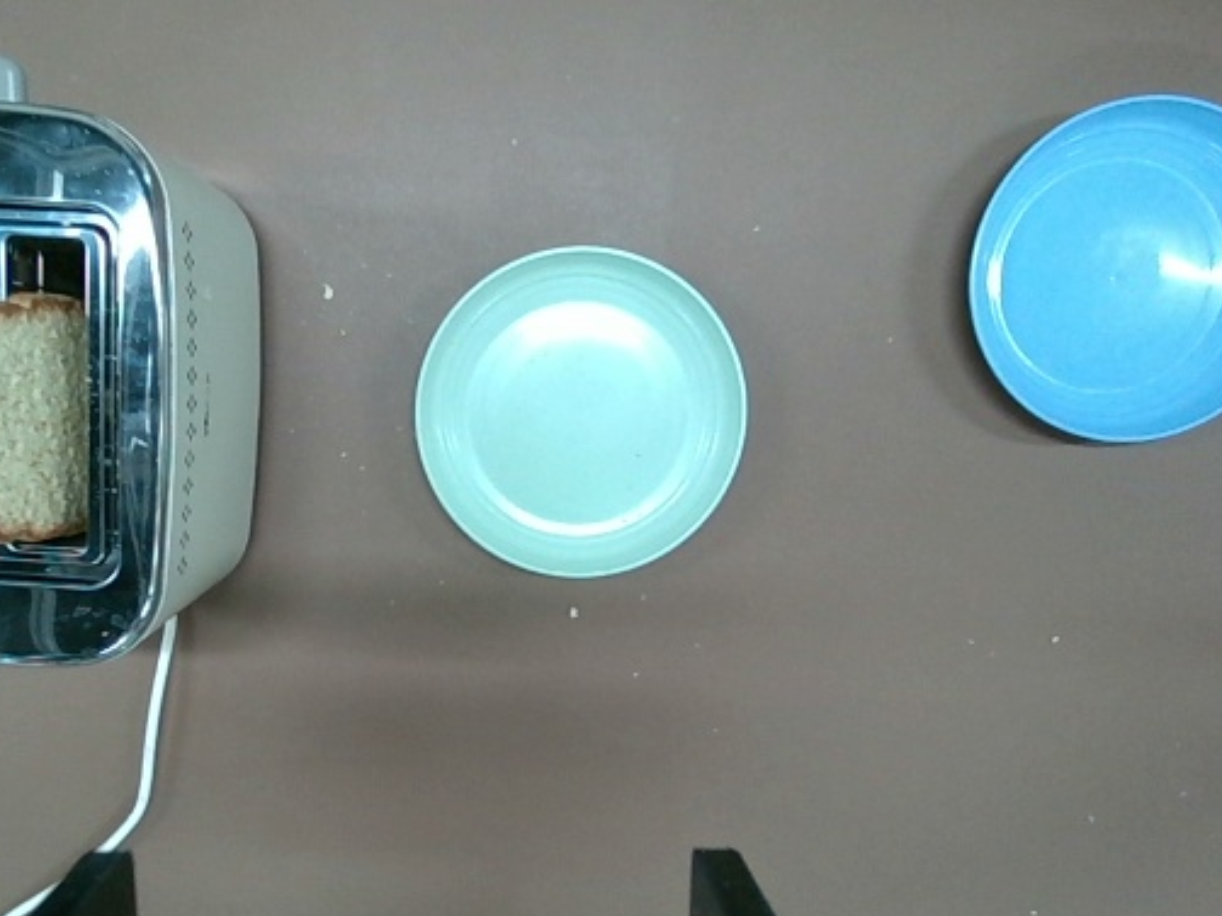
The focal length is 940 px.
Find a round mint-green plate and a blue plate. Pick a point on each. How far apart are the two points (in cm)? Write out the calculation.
Round mint-green plate: at (579, 394), depth ≈ 58.1 cm
Blue plate: at (1109, 258), depth ≈ 56.2 cm
Offset across the image ≈ 32.8 cm
Depth offset = 58.1 - 56.2 = 1.9 cm
Straight-line distance = √(offset across the image² + depth offset²) = √(32.8² + 1.9²) = 32.9 cm
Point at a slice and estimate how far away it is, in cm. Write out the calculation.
Pixel: (13, 419)
Edge pixels: (10, 300), (10, 540)
Size in pixels = 540 - 300 = 240 px
True size ≈ 10.0 cm
Distance from the camera = focal length × true size / size in pixels = 940 × 10.0 / 240 = 39.2 cm
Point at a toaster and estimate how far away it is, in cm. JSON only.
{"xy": [1, 188], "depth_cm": 39.7}
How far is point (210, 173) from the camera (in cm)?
57.1
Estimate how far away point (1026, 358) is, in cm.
57.1
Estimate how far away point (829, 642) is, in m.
0.609
